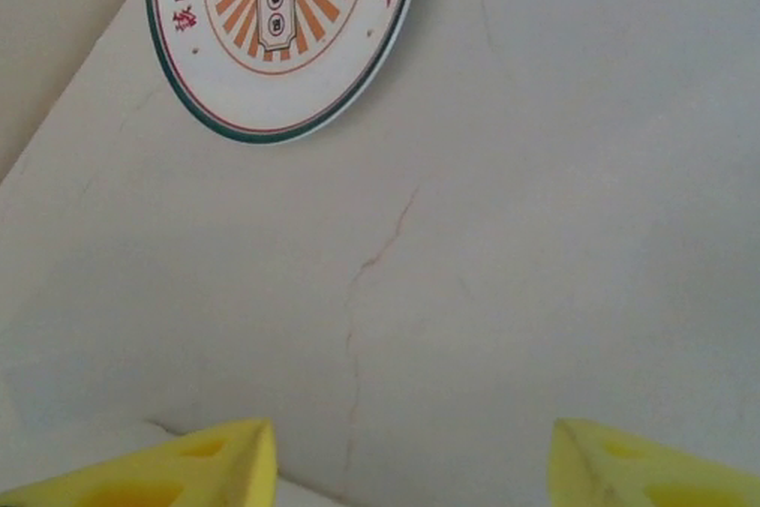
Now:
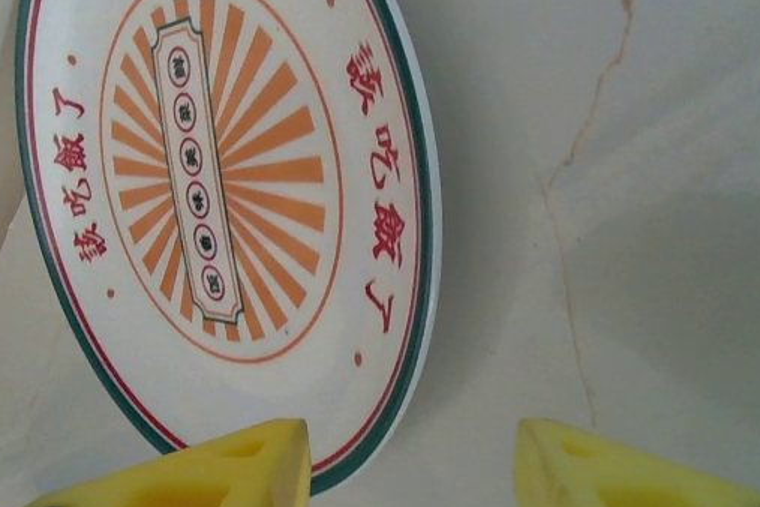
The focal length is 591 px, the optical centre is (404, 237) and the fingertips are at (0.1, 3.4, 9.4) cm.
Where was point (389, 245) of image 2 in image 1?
out of view
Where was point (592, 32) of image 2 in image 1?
out of view
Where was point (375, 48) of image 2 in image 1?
out of view
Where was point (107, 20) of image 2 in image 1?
out of view
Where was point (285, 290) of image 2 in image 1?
[326, 12]
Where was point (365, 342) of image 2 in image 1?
[374, 21]
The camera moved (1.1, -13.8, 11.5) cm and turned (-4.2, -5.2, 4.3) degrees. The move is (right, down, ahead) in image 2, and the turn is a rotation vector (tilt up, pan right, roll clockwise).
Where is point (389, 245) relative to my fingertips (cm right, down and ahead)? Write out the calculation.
Match in image 1: out of view, so can't triangulate
Depth ≈ 12.7 cm
Right of the camera = (x - centre x) * depth / focal length = (389 - 404) * 12.7 / 591 = -0.3 cm
Down from the camera = (y - centre y) * depth / focal length = (245 - 237) * 12.7 / 591 = 0.2 cm
Offset = (right, down, depth) - fingertips = (-0.3, 0.2, 12.7) - (0.1, 3.4, 9.4) = (-0.4, -3.2, 3.3) cm
If I closed now, would that point be between the fingertips? no
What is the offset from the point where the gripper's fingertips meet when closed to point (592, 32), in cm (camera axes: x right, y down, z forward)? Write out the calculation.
Match in image 1: out of view, so can't triangulate
Depth ≈ 10.1 cm
Right of the camera = (x - centre x) * depth / focal length = (592 - 404) * 10.1 / 591 = 3.2 cm
Down from the camera = (y - centre y) * depth / focal length = (32 - 237) * 10.1 / 591 = -3.5 cm
Offset = (right, down, depth) - fingertips = (3.2, -3.5, 10.1) - (0.1, 3.4, 9.4) = (3.1, -6.9, 0.7) cm
If I closed now, would that point be between the fingertips? no
